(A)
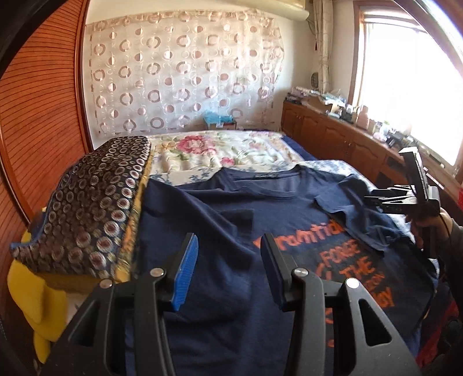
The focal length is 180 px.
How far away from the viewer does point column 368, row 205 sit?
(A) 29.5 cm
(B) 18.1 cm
A
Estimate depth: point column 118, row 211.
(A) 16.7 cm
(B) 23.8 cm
A
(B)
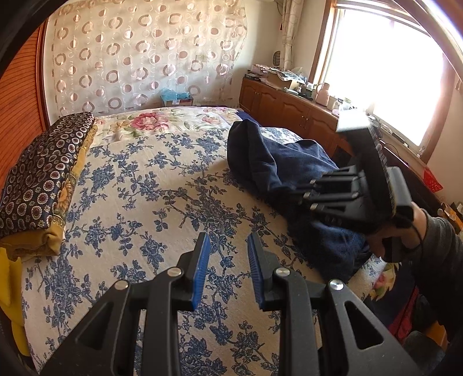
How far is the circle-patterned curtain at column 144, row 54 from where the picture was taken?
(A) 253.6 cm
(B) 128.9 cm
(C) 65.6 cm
B
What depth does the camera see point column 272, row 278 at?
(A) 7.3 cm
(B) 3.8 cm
A
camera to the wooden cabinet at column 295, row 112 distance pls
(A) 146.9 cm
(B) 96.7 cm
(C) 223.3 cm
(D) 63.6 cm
A
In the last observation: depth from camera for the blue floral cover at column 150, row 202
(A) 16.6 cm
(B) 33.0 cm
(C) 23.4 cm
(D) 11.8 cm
C
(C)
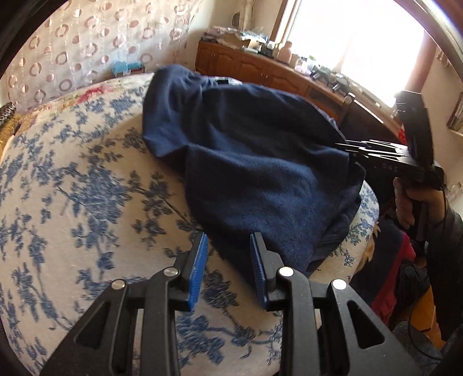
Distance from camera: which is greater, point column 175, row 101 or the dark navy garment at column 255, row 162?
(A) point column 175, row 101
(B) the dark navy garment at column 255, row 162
A
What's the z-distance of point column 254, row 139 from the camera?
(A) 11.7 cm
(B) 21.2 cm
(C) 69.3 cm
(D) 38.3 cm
B
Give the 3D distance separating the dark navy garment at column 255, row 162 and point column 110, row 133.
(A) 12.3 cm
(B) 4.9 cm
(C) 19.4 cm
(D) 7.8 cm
C
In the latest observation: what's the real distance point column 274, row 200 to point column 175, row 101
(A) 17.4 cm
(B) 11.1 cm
A
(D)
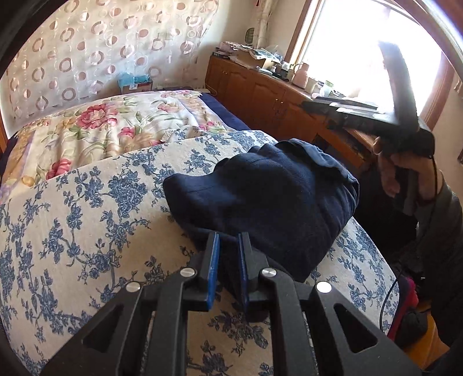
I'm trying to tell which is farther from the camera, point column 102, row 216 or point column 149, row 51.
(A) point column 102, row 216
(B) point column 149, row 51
B
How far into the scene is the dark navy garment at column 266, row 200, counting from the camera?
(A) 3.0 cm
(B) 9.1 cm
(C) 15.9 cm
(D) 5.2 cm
C
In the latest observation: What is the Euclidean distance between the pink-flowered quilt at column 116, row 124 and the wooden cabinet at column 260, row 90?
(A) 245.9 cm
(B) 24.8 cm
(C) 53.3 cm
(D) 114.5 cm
D
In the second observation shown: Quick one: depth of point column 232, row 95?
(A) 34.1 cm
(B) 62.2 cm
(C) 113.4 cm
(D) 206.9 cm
D
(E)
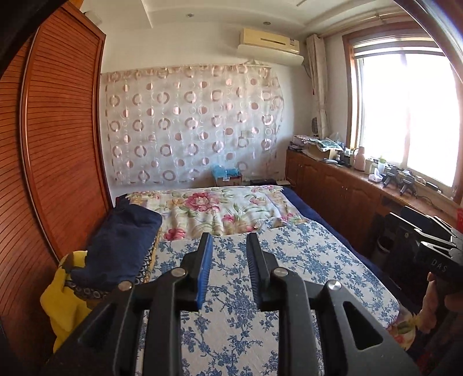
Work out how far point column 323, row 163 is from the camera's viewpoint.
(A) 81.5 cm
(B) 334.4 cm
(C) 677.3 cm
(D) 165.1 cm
D
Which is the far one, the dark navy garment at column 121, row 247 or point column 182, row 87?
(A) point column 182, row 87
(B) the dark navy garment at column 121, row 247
A
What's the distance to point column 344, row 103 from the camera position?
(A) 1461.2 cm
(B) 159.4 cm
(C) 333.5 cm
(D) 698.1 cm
B
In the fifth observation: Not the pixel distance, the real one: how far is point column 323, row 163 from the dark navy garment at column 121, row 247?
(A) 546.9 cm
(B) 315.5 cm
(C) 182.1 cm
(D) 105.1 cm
C
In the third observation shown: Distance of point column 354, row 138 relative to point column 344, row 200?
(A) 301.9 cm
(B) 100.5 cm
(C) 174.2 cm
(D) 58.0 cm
D
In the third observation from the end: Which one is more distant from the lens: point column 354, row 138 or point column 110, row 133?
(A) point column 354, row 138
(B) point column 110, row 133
A
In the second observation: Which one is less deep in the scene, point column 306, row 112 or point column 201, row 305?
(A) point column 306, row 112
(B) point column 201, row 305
B
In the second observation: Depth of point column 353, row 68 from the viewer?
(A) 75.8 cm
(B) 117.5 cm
B
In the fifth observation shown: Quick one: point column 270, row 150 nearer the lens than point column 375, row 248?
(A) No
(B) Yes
A
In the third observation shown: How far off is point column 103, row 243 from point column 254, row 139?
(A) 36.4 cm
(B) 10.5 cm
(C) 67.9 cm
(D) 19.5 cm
D
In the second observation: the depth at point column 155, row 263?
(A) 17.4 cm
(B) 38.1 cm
A
